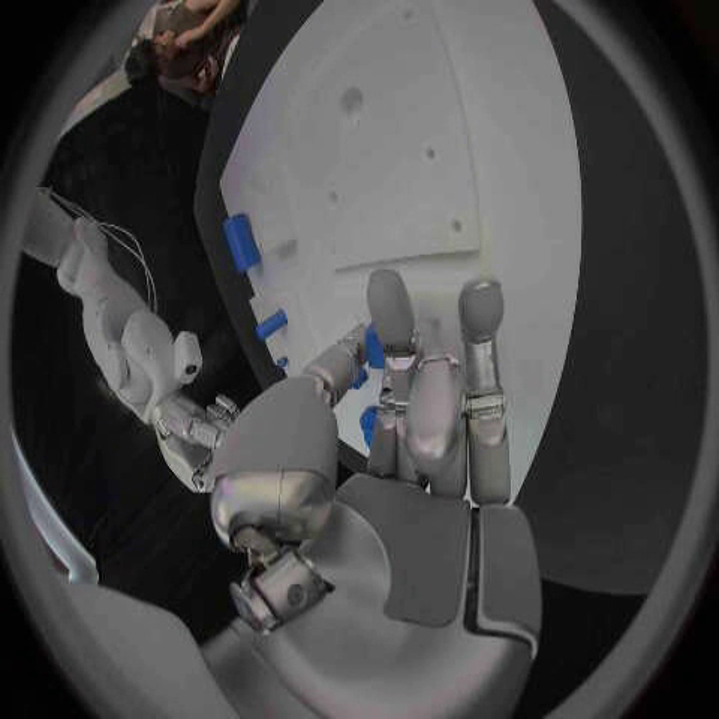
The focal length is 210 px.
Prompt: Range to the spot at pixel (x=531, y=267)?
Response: 84 mm

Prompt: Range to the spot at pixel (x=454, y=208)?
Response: 89 mm

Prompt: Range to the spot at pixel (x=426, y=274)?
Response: 120 mm

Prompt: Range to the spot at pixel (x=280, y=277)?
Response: 202 mm

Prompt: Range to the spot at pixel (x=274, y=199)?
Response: 158 mm

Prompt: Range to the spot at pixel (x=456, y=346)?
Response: 126 mm

